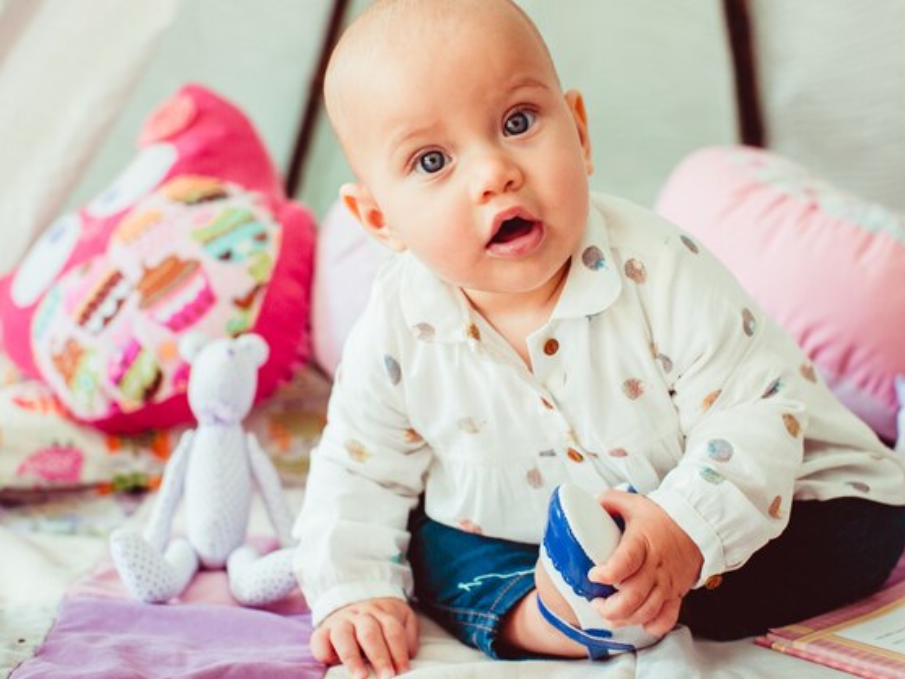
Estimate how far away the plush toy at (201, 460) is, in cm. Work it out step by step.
Endpoints: (250, 333), (252, 607)
Real span ~ 25.7 cm
Apparent span = sqrt((252 - 250)**2 + (607 - 333)**2) = 274 px
Focal length ~ 1200 px
Depth = focal length * real span / apparent span = 1200 * 25.7 / 274 = 112.6 cm
